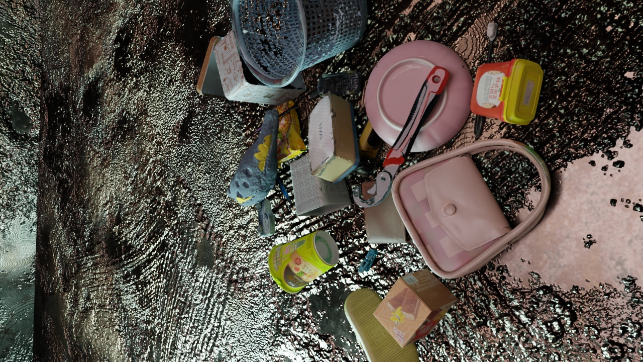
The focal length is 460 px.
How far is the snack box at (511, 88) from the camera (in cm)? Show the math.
Edges: (474, 82), (539, 95)
True size across the view ≈ 9.9 cm
Size in the image = sqrt((539 - 474)^2 + (95 - 82)^2) = 66 px
Distance = focal length * true size / size in the image = 460 * 9.9 / 66 = 69.0 cm
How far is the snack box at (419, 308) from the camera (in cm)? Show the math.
Edges: (438, 280), (389, 333)
True size across the view ≈ 12.6 cm
Size in the image = sqrt((438 - 389)^2 + (333 - 280)^2) = 72 px
Distance = focal length * true size / size in the image = 460 * 12.6 / 72 = 80.5 cm
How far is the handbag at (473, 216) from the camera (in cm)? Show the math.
Edges: (409, 233), (548, 169)
True size across the view ≈ 24.3 cm
Size in the image = sqrt((548 - 409)^2 + (233 - 169)^2) = 153 px
Distance = focal length * true size / size in the image = 460 * 24.3 / 153 = 73.1 cm
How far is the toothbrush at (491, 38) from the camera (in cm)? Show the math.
Edges: (493, 21), (478, 138)
True size across the view ≈ 18.9 cm
Size in the image = sqrt((493 - 478)^2 + (138 - 21)^2) = 118 px
Distance = focal length * true size / size in the image = 460 * 18.9 / 118 = 73.7 cm
